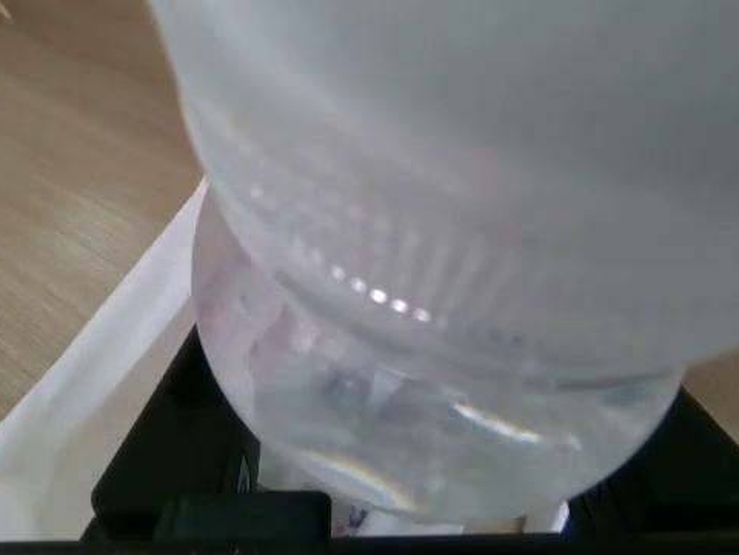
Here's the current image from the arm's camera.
Compute the depth of point 57,253 in camera coordinates. Tell me briefly.
The distance between the lens and point 57,253 is 35.4 cm.
Taking depth into account, what's the distance between point 99,65 and point 53,347? Tell me briefly.
The straight-line distance between point 99,65 and point 53,347 is 29.4 cm.
For the log: distance between point 53,165 and point 23,276? Tell me briefly.
The vector from point 53,165 to point 23,276 has a length of 10.7 cm.
I want to know how far point 57,253 is from point 721,380. Tell me briefly.
A straight line from point 57,253 to point 721,380 would be 43.4 cm long.
what is distance of point 99,65 to the camera
Tell me briefly.
From the viewpoint of this photo, point 99,65 is 46.5 cm away.
Along the viewing direction, how far away is point 23,276? Tell me briefly.
The estimated depth of point 23,276 from the camera is 34.5 cm.
What's the depth of point 735,392 in this frame? Tell me briefly.
Point 735,392 appears at a camera distance of 28.4 cm.
Camera-wise, point 53,347 or point 53,165, which is closer? Tell me briefly.
Of point 53,347 and point 53,165, nearest the camera position is point 53,347.
